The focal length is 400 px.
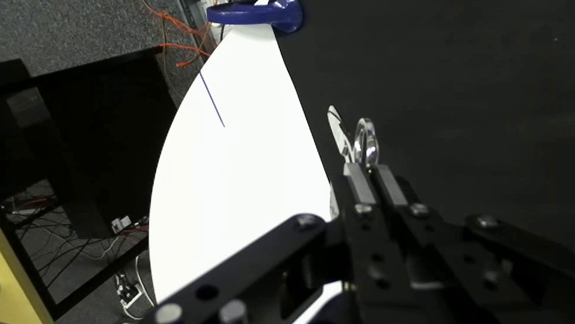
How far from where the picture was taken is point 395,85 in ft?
1.085

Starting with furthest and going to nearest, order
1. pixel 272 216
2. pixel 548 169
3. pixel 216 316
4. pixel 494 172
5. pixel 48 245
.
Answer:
pixel 48 245 → pixel 272 216 → pixel 494 172 → pixel 548 169 → pixel 216 316

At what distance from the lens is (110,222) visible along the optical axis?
1218 mm

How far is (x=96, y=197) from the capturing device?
1191 mm

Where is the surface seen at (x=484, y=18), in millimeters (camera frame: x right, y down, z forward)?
(141, -102, 280)

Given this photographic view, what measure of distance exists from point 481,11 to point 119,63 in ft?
3.940

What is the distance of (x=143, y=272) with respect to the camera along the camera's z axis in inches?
80.51

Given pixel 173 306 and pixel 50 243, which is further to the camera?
pixel 50 243

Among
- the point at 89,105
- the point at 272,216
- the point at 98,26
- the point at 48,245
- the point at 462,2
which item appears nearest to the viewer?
the point at 462,2

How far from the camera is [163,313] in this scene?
8.7cm

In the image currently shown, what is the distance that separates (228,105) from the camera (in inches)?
16.78

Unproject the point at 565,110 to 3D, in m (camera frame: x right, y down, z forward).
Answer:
(0.197, -0.036, 0.280)

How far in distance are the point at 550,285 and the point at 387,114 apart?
25.2 centimetres

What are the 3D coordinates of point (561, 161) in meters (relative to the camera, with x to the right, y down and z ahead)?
(0.203, 0.000, 0.296)

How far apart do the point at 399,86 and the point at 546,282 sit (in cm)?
24.5

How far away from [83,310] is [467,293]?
2972mm

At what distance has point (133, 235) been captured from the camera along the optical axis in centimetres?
195.2

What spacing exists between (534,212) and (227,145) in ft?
0.989

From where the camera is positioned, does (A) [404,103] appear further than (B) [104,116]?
No

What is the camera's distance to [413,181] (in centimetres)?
36.0

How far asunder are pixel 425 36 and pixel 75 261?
8.329 feet

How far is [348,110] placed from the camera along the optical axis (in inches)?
14.20

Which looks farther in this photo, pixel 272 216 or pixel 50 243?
pixel 50 243
